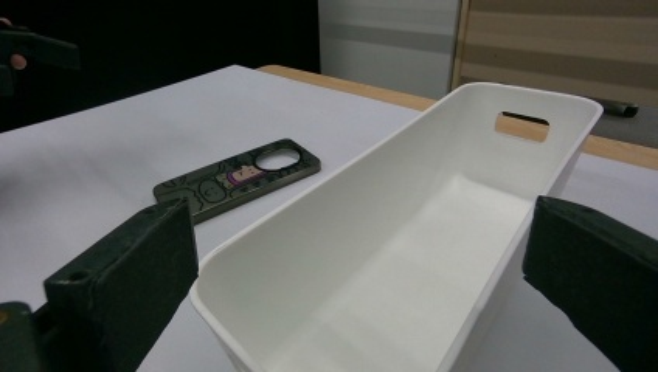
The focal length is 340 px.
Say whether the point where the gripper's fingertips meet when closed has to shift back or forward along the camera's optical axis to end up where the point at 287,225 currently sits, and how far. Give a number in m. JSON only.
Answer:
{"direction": "forward", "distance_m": 0.057}

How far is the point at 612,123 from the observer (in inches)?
64.13

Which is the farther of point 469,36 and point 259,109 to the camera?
point 469,36

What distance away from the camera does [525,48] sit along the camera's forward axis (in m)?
1.268

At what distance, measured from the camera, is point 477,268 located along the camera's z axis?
238 mm

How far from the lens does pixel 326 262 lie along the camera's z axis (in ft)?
0.678

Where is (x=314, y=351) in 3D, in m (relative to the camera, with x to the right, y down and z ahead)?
(-0.008, 0.097, 0.196)

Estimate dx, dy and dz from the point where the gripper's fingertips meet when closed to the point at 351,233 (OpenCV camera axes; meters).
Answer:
(0.006, 0.024, 0.105)

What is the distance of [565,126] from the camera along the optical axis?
0.836 feet

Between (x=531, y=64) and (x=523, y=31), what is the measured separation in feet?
0.407

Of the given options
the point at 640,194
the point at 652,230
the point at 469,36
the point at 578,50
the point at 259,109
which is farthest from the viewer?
the point at 469,36

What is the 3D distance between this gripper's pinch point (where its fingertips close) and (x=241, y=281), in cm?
7.7

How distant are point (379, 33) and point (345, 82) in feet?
3.672

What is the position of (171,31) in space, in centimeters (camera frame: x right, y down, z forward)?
(-51.8, -51.0, 110.8)

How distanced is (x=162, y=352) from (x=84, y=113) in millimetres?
532

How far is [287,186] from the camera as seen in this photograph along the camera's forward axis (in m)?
0.343

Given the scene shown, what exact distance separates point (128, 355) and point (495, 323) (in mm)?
205

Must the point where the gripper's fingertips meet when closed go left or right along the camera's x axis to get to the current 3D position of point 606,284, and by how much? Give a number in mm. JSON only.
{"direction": "right", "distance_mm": 48}

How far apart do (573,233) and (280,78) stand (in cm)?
64.2

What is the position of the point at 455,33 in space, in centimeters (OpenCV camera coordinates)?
(53.0, -63.6, 139.8)

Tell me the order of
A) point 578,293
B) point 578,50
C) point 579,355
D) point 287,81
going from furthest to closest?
1. point 578,50
2. point 287,81
3. point 579,355
4. point 578,293

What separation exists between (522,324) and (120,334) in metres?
0.218

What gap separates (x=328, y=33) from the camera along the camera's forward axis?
5.947 ft

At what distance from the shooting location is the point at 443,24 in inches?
55.65

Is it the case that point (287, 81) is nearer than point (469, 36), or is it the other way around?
point (287, 81)

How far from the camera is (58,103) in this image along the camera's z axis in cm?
93.7

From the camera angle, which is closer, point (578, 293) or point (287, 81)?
point (578, 293)
